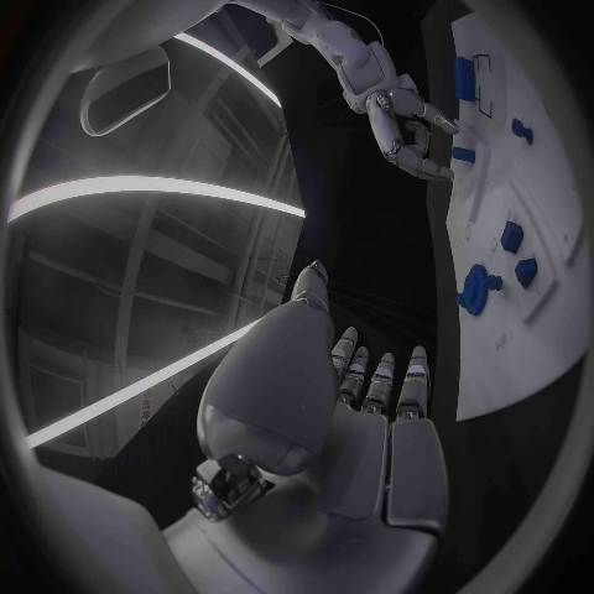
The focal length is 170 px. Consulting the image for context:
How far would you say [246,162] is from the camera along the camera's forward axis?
2.312 meters

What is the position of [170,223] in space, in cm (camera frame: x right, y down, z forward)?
(-156.6, -71.7, 159.0)

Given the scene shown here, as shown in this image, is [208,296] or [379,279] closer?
[379,279]

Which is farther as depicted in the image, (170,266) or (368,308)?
(170,266)

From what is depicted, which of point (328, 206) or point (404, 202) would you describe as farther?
point (328, 206)

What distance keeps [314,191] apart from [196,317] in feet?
6.831

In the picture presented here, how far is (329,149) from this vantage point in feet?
3.843

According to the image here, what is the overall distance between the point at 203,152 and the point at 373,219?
2.294m

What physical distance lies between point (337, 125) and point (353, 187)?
0.453 m

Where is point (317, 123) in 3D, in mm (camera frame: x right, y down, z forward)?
(145, -1116, 1054)

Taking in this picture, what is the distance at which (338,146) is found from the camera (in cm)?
111.4

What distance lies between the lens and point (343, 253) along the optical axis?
1.517 meters

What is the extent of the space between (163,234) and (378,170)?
2282 mm

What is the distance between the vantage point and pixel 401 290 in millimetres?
1117

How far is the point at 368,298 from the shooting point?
1240 millimetres

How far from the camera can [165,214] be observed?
1.508 metres

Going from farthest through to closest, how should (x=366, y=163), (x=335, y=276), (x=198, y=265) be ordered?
(x=198, y=265), (x=335, y=276), (x=366, y=163)

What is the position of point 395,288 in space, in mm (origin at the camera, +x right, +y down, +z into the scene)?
(734, -50, 1149)

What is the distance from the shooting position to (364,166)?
1109mm

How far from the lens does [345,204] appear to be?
1.474 meters

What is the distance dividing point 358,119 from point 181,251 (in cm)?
218.4

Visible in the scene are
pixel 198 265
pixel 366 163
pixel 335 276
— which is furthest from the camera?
pixel 198 265

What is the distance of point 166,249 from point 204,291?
2.469 ft
